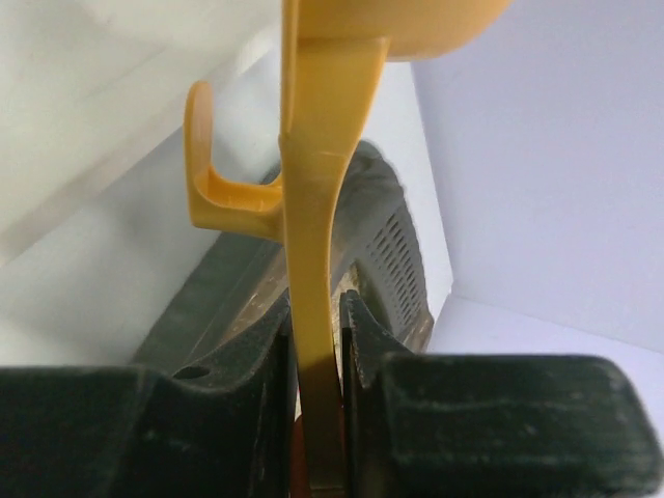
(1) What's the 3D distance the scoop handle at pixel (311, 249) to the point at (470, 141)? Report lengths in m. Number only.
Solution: 0.493
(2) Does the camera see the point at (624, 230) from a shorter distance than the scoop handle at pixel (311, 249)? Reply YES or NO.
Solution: NO
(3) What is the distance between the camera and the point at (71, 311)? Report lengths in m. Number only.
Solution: 0.195
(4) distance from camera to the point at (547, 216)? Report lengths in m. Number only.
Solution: 0.545
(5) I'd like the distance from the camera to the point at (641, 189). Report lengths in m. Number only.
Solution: 0.453
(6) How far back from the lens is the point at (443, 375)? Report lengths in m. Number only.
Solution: 0.033
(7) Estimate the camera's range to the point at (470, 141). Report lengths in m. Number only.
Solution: 0.523
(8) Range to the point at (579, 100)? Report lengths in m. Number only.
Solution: 0.419
